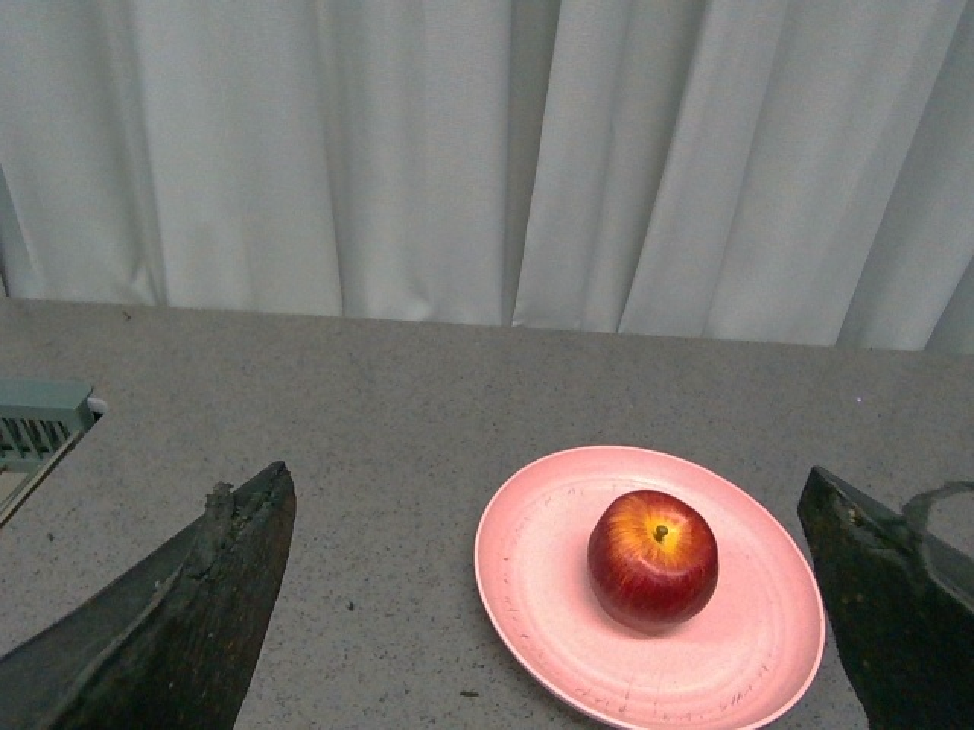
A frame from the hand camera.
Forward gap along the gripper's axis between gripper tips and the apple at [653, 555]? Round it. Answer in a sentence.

Ignoring sideways offset, the apple at [653, 555] is ahead of the fingertips along the gripper's axis by 0.17 meters.

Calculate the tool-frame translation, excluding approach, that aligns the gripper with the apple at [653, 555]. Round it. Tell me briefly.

It's 0.09 meters to the right and 0.20 meters down.

